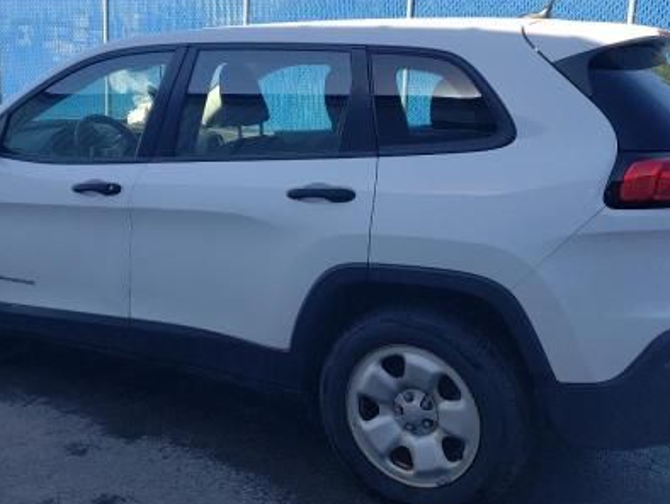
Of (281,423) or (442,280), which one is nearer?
(442,280)

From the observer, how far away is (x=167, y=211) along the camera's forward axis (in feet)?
12.0

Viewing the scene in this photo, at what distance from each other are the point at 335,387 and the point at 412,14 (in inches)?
344

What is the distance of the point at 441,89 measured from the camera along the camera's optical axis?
3243 millimetres

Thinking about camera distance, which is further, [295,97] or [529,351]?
[295,97]

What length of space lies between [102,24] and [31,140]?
11245mm

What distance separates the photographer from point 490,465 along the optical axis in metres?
3.09

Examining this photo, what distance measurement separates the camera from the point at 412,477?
326cm

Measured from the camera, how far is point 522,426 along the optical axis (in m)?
3.07

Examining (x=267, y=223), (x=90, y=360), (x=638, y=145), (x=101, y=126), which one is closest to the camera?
(x=638, y=145)

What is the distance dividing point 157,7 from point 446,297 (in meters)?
12.0

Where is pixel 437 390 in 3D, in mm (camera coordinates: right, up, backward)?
(378, -510, -3174)

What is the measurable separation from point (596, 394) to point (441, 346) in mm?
549

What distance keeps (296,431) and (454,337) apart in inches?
50.5

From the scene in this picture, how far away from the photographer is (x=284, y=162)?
3.44 metres

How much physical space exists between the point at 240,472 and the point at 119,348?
84 centimetres

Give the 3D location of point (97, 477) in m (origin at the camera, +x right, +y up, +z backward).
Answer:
(-0.99, -0.94, -3.60)

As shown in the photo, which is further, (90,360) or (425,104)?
(90,360)

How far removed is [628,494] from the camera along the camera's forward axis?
355 centimetres

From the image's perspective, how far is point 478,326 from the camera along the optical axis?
316cm

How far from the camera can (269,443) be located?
3947 mm

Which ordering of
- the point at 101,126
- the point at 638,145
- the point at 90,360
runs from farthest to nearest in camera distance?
the point at 90,360 → the point at 101,126 → the point at 638,145

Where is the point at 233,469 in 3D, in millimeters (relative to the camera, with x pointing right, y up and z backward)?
(-435, -932, -3697)
